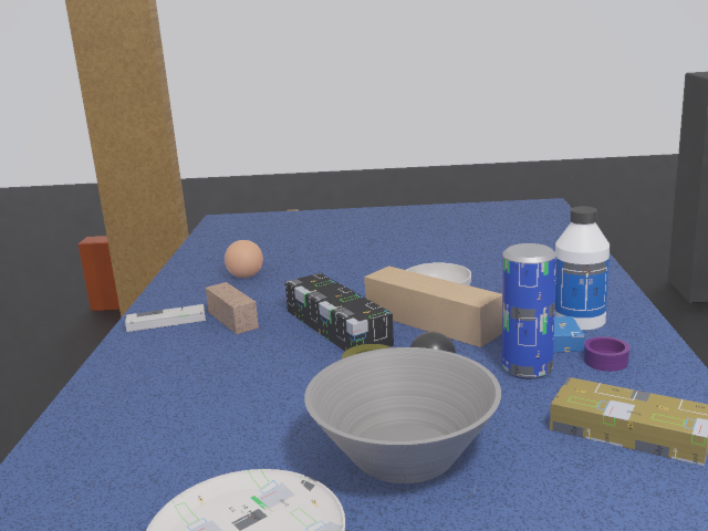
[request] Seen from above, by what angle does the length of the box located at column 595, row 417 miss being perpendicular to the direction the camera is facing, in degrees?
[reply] 31
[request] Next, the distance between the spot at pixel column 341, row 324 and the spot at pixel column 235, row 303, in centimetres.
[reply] 15
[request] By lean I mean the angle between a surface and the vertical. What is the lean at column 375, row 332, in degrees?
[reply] 0
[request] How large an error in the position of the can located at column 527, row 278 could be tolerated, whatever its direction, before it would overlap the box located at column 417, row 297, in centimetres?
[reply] 4
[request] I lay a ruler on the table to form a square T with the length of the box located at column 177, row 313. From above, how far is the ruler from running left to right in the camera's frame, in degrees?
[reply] 78
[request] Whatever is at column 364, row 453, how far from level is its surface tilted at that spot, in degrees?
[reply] 58
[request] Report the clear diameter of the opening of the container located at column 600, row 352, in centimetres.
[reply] 4
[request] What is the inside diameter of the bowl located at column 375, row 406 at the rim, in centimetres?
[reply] 16
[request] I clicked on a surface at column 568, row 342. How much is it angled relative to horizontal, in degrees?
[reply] 90
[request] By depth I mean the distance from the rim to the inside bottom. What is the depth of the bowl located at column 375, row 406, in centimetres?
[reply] 6
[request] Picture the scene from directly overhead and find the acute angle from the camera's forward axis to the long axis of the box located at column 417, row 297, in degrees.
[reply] 46
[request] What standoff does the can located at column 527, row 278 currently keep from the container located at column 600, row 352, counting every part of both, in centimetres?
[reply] 4
